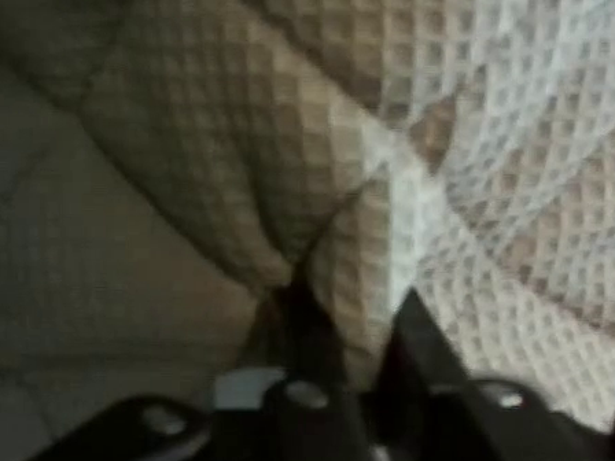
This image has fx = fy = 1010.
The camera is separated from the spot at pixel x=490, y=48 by 16.1 centimetres.
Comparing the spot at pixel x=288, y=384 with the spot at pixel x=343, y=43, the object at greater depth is the spot at pixel x=343, y=43.
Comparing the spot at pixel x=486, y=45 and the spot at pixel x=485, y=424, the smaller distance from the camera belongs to the spot at pixel x=485, y=424.
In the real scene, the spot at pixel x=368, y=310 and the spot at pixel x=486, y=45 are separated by 4.5 centimetres, point to point.
